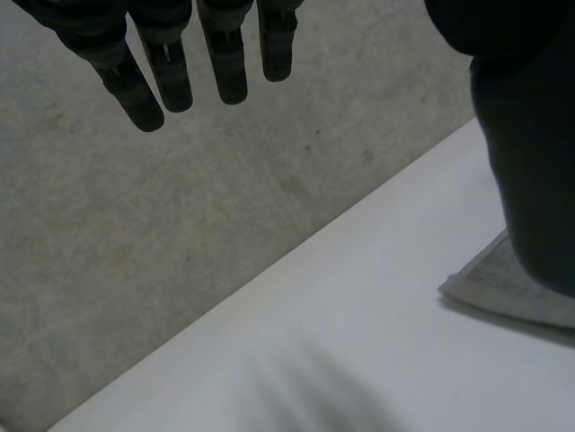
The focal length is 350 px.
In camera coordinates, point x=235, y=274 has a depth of 66 cm.
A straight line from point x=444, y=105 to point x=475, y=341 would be 71 cm long.
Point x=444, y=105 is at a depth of 82 cm.
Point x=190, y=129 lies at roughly 62 cm from the camera.
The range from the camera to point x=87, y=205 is 57 cm.
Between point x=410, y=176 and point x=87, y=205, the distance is 59 cm.
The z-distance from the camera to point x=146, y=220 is 60 cm.
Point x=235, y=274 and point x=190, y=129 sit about 28 cm from each other.
